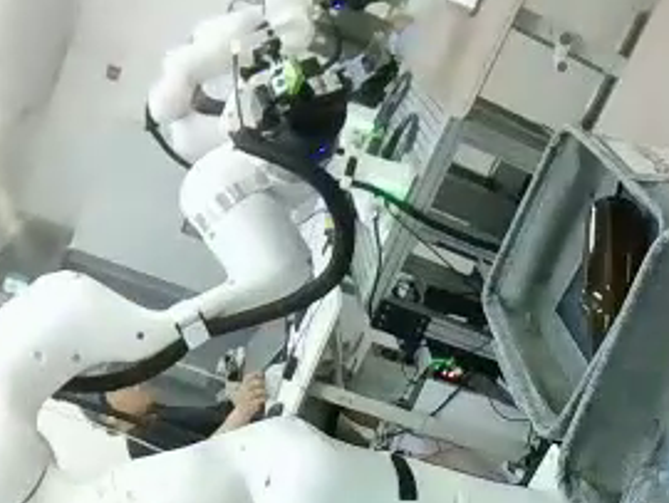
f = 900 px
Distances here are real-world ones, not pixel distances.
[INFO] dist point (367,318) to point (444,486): 60.1 inches
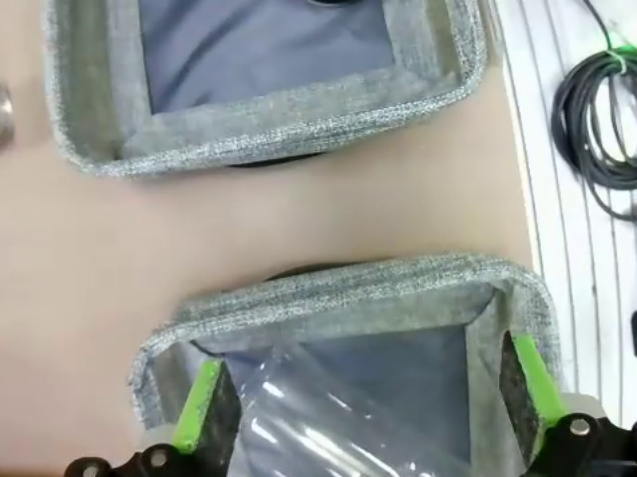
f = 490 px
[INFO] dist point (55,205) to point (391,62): 9.9 inches
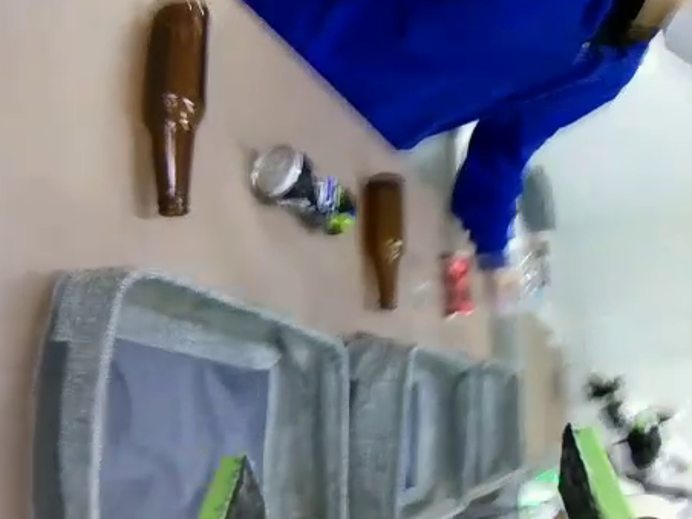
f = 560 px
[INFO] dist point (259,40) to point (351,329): 14.6 inches
